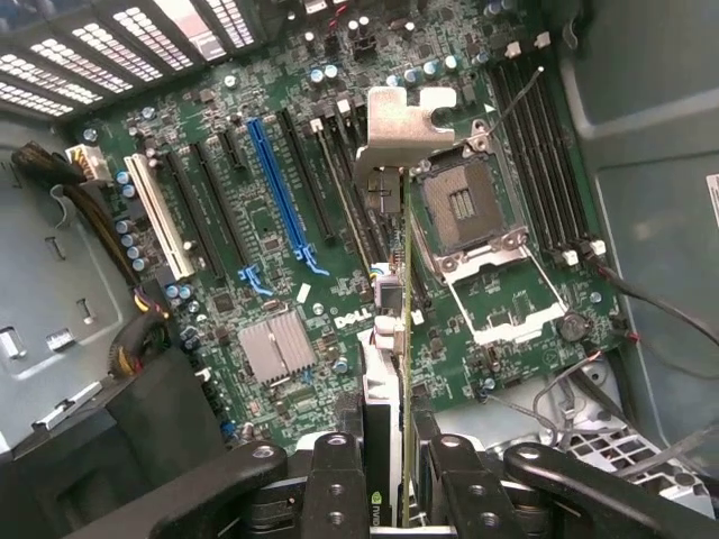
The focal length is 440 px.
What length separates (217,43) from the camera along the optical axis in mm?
263

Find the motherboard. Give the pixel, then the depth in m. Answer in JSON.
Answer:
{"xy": [282, 258], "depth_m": 0.312}

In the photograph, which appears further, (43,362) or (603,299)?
(603,299)

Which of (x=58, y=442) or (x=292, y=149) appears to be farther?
(x=292, y=149)

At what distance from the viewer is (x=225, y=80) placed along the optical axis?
0.954 feet

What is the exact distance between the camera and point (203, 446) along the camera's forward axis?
0.275m

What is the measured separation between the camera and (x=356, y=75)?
0.296 metres

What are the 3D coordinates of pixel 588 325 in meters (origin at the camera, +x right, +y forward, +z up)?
(0.169, 0.324, -0.037)

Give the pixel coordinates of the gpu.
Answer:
(388, 349)

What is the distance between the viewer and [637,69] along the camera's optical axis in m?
0.240

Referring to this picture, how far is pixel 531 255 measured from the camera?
29.9 cm

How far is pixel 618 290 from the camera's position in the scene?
0.288 meters

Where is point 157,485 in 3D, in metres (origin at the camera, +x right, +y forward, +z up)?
(-0.100, 0.218, -0.105)

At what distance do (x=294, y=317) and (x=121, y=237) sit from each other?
13.0 centimetres

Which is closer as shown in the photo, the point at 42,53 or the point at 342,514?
the point at 342,514

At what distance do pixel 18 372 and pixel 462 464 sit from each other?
197 mm

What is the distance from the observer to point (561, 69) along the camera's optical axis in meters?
0.301

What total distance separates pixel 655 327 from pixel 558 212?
101 mm

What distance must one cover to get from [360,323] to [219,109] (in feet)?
0.578
